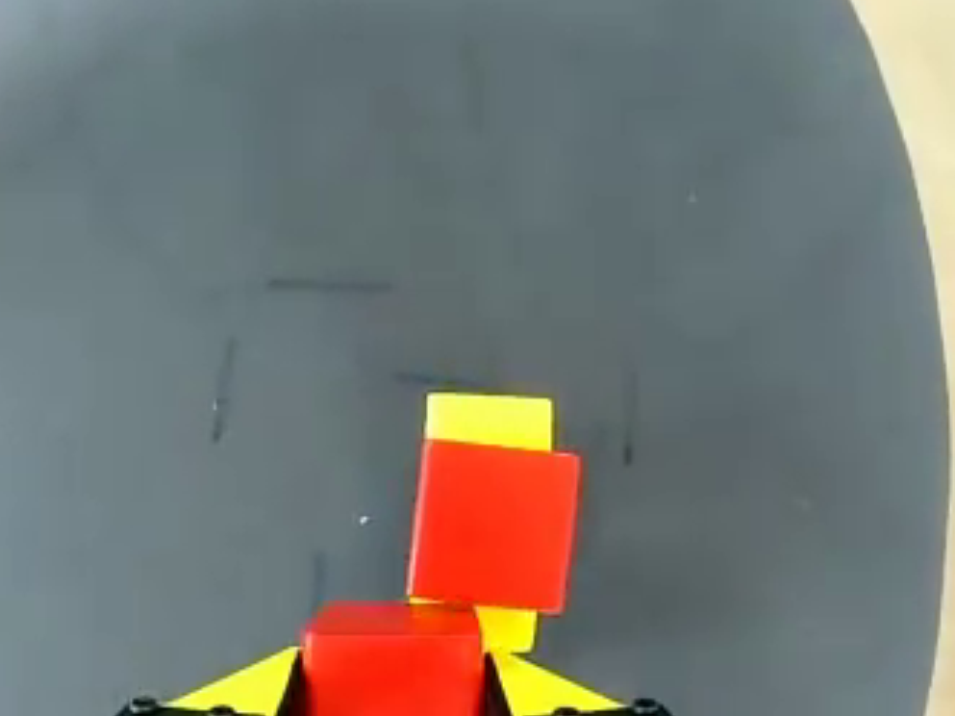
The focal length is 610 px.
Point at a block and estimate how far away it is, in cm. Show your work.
Location: (497, 506)
Endpoints: (417, 518), (572, 535)
Span in pixels = sqrt((572 - 417)^2 + (535 - 518)^2) = 156 px
Physical span: about 2.9 cm
Distance = focal length * physical span / span in pixels = 610 * 2.9 / 156 = 11.3 cm
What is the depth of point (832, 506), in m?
0.220
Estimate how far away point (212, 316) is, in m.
0.245
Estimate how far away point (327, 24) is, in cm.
26.4
